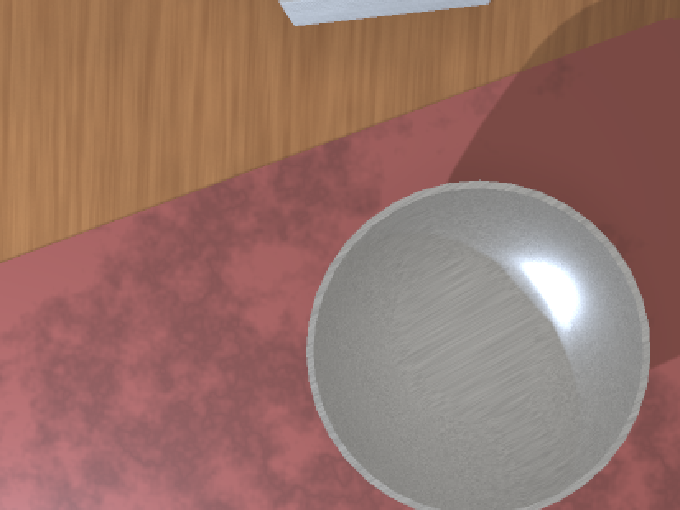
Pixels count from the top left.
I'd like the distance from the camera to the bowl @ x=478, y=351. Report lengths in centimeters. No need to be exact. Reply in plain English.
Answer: The bowl @ x=478, y=351 sits about 36 centimetres away.
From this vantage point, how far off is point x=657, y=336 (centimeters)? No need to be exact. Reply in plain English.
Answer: Roughly 35 centimetres.
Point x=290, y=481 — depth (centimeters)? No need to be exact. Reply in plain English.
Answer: That's 38 centimetres.
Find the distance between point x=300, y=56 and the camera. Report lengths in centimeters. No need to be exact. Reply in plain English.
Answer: I'd estimate 37 centimetres.
